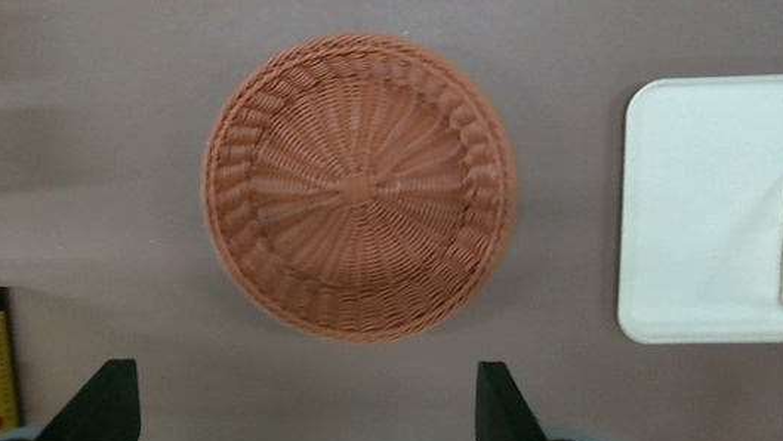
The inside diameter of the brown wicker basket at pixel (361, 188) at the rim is 0.274 meters.
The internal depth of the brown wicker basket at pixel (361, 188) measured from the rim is 0.050 meters.
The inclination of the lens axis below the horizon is 77 degrees.
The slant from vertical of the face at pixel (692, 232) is 90 degrees.
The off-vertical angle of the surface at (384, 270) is 87 degrees.
